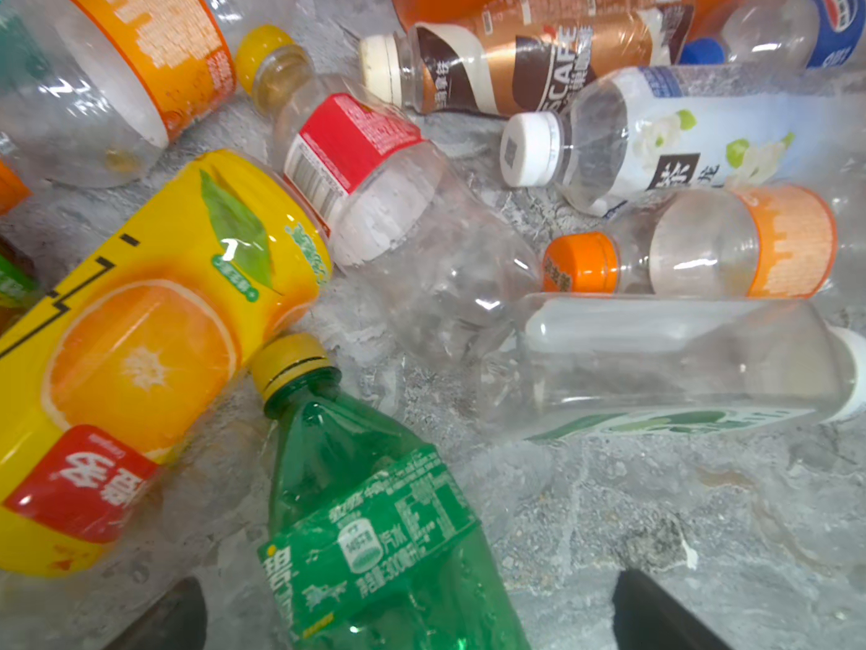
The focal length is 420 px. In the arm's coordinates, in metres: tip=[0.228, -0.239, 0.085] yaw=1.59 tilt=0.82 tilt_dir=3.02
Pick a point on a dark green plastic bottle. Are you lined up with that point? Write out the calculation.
Dark green plastic bottle: pixel (386, 543)
Spot straight below the gripper: (386, 580)
Error right in the image ≈ -0.001 m
Error up in the image ≈ 0.010 m
Image right, in the arm's axes = (cos(yaw), sin(yaw)) = (cos(1.59), sin(1.59)) = (-0.019, 1.000)
Image up, in the arm's axes = (-sin(yaw), cos(yaw)) = (-1.000, -0.019)
Move = error right × image right + error up × image up = -0.001 × (-0.019, 1.000) + 0.010 × (-1.000, -0.019) = (-0.010, -0.001) m
Goal = tip + move = (0.228, -0.239) + (-0.010, -0.001) = (0.218, -0.240) m
Distance to move = √((-0.010)² + (-0.001)²) = 0.010 m
Lined up (within 0.02 m)? 0.010 < 0.02, so yes
